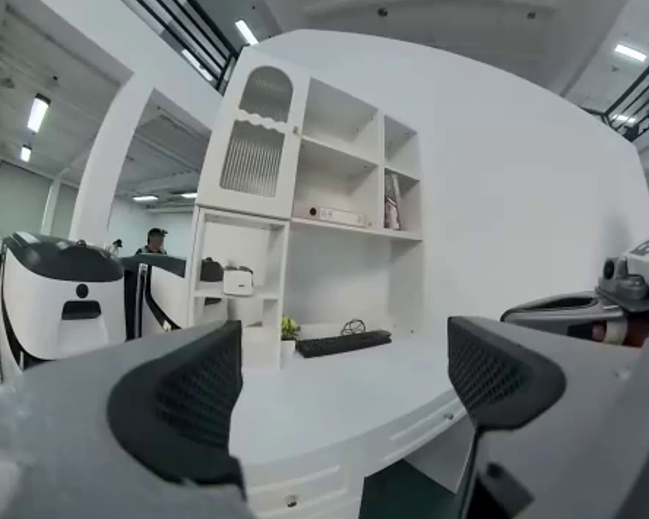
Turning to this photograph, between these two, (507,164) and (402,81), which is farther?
(402,81)

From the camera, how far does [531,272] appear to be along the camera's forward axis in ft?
2.876

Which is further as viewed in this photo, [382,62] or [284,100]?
[382,62]

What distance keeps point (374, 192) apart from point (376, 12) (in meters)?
4.261

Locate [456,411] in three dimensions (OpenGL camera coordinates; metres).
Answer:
(0.394, -0.495, -0.576)

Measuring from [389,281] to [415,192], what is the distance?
53.0 centimetres

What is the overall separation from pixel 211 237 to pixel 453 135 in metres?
1.946

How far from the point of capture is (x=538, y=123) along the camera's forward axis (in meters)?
0.902

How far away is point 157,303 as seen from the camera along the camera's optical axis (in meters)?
1.136

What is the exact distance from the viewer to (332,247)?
1.395 m

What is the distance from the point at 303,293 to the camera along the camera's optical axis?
1434 mm

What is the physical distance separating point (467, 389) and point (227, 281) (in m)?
0.653

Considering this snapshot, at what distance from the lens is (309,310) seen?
4.632ft

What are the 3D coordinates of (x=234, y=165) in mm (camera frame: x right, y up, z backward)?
(-289, 285, -631)

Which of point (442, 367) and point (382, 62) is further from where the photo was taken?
point (382, 62)

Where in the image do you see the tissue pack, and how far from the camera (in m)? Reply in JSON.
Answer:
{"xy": [240, 281], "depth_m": 0.645}

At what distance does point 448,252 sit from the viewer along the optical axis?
1.023 metres

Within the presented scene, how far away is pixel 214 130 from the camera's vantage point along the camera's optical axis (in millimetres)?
585
